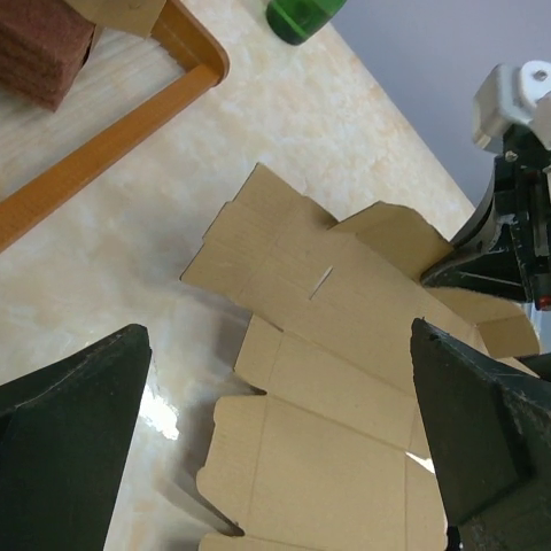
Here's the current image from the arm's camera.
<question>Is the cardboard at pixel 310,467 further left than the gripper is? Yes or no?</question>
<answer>No</answer>
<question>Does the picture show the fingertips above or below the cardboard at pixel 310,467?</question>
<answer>Above.</answer>
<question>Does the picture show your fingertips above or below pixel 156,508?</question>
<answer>Above.</answer>
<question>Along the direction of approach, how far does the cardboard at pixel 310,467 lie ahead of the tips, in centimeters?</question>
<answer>Roughly 2.7 centimeters.</answer>
